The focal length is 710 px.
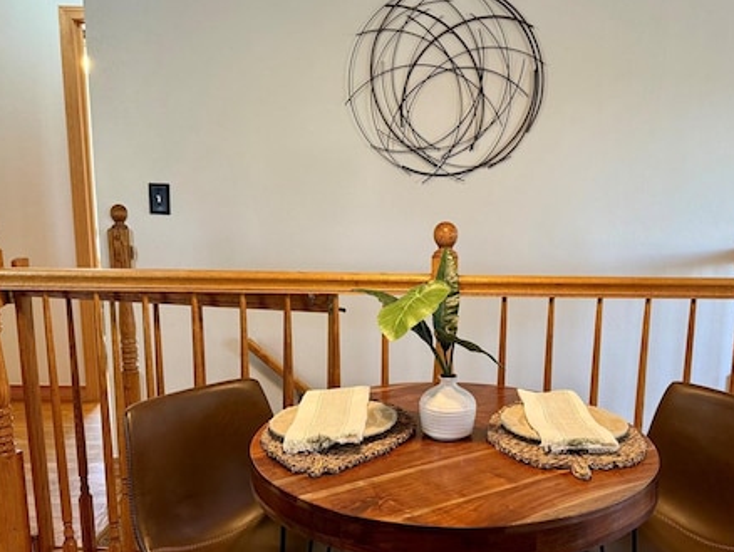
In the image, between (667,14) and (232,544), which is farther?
(667,14)

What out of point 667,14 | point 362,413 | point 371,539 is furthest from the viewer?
point 667,14

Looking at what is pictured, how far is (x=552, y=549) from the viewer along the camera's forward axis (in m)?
1.13

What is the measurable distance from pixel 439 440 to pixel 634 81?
2.15 m

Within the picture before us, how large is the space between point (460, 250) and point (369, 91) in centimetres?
78

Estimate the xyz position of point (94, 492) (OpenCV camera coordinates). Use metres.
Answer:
(-1.23, 0.98, 3.28)

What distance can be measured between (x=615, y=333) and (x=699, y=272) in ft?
1.51

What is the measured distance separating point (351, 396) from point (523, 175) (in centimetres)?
177

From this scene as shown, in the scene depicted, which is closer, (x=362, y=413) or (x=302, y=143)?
(x=362, y=413)

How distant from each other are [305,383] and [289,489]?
2.02 m

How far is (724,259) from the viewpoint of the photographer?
302cm

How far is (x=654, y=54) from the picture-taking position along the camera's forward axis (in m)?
2.94

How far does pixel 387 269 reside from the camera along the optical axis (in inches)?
123

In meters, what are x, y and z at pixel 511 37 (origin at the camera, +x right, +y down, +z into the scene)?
(0.61, -0.99, 2.97)

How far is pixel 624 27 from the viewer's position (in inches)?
116

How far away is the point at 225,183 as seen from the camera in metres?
3.13

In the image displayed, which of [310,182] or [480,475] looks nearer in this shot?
[480,475]

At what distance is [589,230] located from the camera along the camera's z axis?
3052mm

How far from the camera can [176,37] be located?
3.07 metres

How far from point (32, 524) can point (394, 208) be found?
6.45ft

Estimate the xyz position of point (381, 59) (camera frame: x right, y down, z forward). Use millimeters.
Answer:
(66, -904, 3030)

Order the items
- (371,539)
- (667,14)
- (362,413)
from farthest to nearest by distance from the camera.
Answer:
(667,14) → (362,413) → (371,539)

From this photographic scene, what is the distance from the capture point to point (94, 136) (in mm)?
3158
